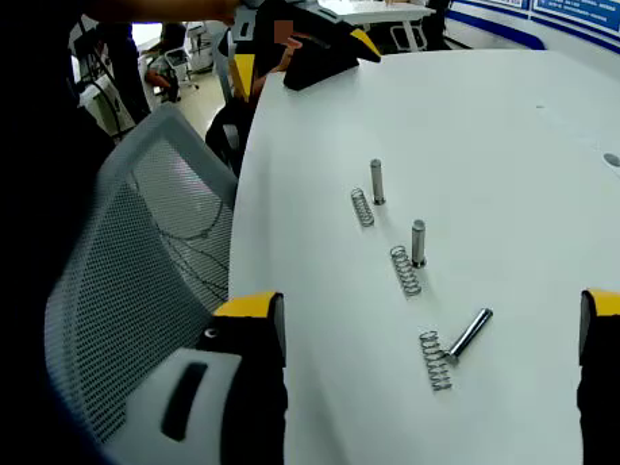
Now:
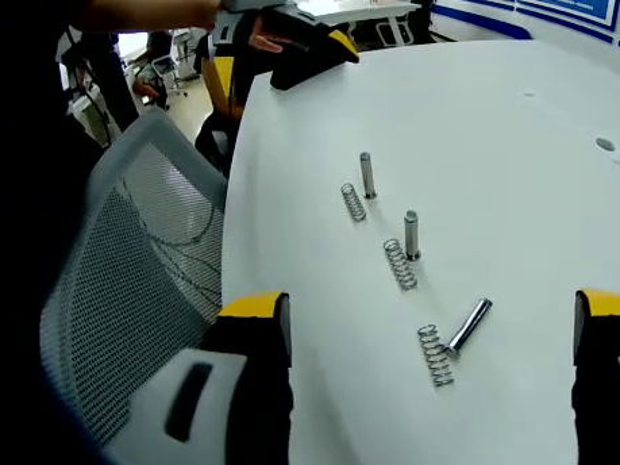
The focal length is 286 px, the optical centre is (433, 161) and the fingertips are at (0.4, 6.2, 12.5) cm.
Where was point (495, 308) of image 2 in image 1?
[496, 317]
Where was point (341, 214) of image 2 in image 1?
[350, 218]
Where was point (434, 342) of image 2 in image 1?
[434, 348]
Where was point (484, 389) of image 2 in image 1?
[482, 394]
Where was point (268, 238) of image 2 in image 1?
[276, 239]
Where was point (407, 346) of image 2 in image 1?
[408, 350]
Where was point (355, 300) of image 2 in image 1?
[360, 304]
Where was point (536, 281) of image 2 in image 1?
[537, 292]
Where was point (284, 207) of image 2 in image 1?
[294, 209]
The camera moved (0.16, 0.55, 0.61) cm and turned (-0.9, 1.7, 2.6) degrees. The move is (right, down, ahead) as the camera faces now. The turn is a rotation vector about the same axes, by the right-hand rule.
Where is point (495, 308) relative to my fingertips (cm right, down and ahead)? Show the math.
Same point in image 1: (496, 317)
Lens distortion: too large to triangulate
Depth by eye ~ 22.1 cm
Right of the camera ~ 5.5 cm
Down from the camera ~ 12.7 cm
Offset = (right, down, depth) - fingertips = (5.5, 12.7, 22.1) - (0.4, 6.2, 12.5) = (5.1, 6.5, 9.6) cm
Between the fingers? no
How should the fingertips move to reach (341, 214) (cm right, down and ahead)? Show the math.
Same point in image 1: (350, 218)
Lens distortion: small
With the camera's turn undone = (350, 218) rotated by (0.9, -1.7, -2.6) degrees = (344, 218)
Disparity in y = 218 - 214 = 4 px, too small to triangulate
Depth by eye ~ 30.4 cm
Right of the camera ~ -10.3 cm
Down from the camera ~ 5.8 cm
Offset = (right, down, depth) - fingertips = (-10.3, 5.8, 30.4) - (0.4, 6.2, 12.5) = (-10.7, -0.4, 17.9) cm
Between the fingers? no
